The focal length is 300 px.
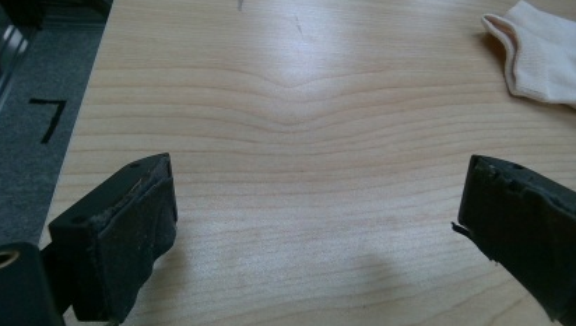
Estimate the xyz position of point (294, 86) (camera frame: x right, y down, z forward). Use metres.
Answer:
(0.003, -0.039, 0.154)

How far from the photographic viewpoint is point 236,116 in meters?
0.137

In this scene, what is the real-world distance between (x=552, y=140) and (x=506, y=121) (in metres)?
0.025

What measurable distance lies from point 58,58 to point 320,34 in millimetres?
1348

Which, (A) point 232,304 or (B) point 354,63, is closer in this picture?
(A) point 232,304

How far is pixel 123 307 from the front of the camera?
0.215ft

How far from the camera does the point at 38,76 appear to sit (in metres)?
1.076

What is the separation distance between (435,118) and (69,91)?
125.7 cm

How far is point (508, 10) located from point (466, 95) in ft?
0.431

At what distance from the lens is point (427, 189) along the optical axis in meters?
0.132

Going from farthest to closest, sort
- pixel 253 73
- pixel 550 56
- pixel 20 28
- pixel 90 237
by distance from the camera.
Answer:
pixel 20 28, pixel 550 56, pixel 253 73, pixel 90 237

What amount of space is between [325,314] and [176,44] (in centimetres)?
14.4

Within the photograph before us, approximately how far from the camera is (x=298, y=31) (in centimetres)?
18.0

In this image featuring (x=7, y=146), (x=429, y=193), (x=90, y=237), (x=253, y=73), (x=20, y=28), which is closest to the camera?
(x=90, y=237)

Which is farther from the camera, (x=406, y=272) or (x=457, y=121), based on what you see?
(x=457, y=121)

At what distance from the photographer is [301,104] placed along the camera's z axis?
5.82 inches

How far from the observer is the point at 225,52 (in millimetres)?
160

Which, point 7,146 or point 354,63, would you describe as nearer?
point 354,63

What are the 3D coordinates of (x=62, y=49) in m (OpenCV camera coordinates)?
(-0.879, -0.441, 1.166)

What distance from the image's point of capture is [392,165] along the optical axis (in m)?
0.136

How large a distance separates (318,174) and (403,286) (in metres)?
0.052

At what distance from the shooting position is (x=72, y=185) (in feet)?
0.355

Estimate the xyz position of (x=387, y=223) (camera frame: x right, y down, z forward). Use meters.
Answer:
(0.040, 0.024, 0.120)
